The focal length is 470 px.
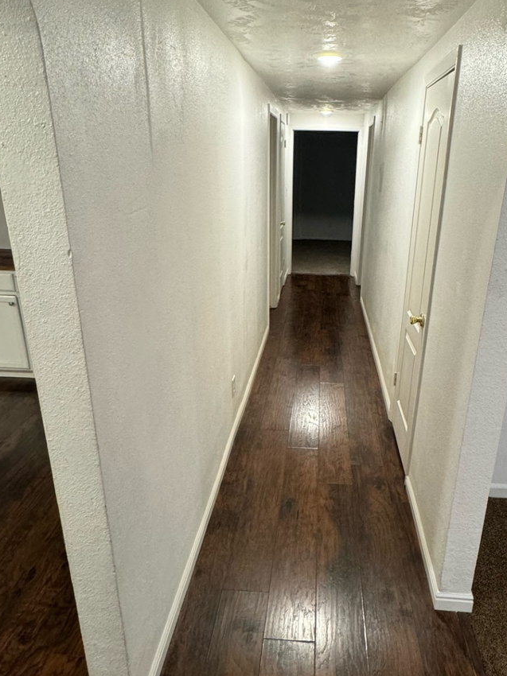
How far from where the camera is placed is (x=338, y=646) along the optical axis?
164 cm

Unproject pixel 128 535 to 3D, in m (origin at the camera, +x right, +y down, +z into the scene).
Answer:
(-0.33, 0.53, 1.30)

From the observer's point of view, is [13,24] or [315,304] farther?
[315,304]

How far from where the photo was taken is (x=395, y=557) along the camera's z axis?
199cm

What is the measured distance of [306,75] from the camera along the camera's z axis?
3.21 metres

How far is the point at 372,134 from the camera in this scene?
16.8 feet

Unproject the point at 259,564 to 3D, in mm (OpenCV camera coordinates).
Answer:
(41, 964, 1990)

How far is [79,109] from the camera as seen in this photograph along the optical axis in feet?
3.20

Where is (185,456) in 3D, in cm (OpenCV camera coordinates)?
(-25, 45, 183)

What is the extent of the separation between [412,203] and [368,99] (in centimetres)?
217

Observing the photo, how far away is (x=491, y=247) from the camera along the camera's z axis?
4.34 ft

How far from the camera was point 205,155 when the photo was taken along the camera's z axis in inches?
77.6

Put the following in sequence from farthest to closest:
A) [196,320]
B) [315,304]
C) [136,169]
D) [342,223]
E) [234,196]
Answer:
[342,223] > [315,304] > [234,196] > [196,320] > [136,169]

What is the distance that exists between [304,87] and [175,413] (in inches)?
124

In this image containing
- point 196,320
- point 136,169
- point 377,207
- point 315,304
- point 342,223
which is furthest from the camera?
point 342,223

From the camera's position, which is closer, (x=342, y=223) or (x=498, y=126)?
(x=498, y=126)

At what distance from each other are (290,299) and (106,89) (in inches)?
184

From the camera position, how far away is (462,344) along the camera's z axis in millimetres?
1558

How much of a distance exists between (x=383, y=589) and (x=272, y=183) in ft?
12.0

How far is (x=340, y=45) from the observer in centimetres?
226

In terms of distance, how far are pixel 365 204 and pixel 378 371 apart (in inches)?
105

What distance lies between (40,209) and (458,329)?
1.35 m

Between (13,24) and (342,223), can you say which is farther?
(342,223)
